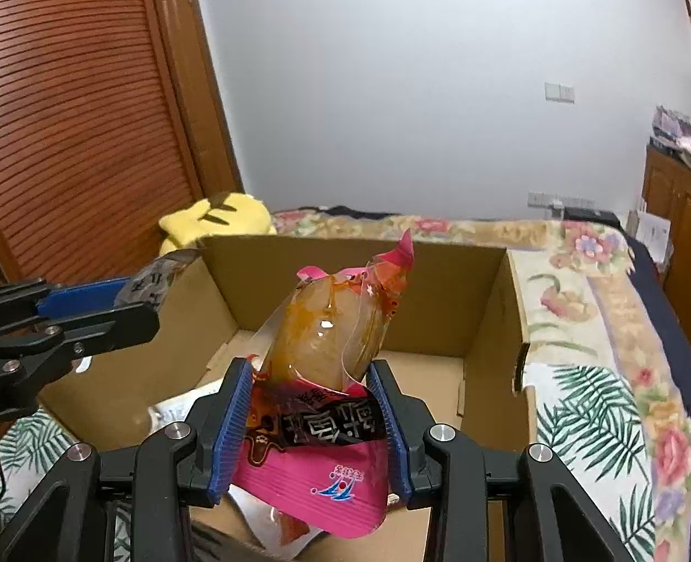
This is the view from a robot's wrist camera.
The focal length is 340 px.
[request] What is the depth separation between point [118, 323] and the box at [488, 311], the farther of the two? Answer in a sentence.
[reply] From the viewpoint, the box at [488, 311] is farther than point [118, 323] by approximately 14.7 cm.
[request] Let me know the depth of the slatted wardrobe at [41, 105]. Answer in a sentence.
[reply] The slatted wardrobe at [41, 105] lies at roughly 48.1 cm from the camera.
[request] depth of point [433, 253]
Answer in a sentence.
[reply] Measured from the camera, point [433, 253] is 27.0 cm away.
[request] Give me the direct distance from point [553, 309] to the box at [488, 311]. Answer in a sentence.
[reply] The real-world distance between point [553, 309] and the box at [488, 311] is approximately 61.3 cm.
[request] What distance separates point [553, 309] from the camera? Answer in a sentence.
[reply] The depth at point [553, 309] is 73.0 cm.
